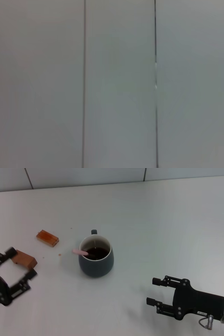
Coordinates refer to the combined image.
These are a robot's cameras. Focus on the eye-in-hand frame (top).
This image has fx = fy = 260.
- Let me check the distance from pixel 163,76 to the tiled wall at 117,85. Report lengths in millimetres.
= 304
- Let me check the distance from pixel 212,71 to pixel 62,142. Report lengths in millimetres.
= 614
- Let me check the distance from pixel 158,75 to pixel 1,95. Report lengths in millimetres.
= 703
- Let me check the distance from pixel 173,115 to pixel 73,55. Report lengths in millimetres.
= 523
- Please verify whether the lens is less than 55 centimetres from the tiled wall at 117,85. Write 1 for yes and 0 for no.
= 0
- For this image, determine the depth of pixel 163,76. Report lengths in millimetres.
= 1056
